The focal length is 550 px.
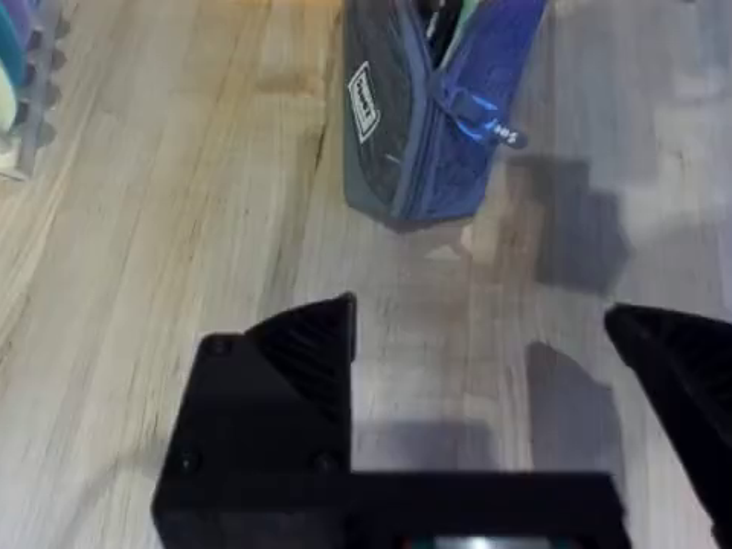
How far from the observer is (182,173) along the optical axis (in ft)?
1.028

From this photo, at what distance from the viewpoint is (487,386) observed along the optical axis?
0.278 m

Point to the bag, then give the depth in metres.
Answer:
(427, 105), 0.239 metres

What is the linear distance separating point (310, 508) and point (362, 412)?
0.174 metres

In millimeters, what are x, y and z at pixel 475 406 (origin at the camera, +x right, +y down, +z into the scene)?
(54, 65, 274)

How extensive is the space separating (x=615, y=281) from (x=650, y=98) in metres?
0.126

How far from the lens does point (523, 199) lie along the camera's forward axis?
0.316 meters

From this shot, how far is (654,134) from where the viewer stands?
0.334m

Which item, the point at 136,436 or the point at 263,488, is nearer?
the point at 263,488

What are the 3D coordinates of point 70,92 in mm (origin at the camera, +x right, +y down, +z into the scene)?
(-176, -109, 330)

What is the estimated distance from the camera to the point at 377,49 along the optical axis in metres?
0.267

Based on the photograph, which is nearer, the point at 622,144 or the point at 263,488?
the point at 263,488

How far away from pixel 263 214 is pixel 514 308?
145mm

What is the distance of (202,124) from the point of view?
32.5 cm

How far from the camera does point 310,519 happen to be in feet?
0.325

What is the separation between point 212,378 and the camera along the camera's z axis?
0.444 feet

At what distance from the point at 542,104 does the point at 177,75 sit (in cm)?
22.2

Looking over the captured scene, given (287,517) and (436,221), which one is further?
(436,221)
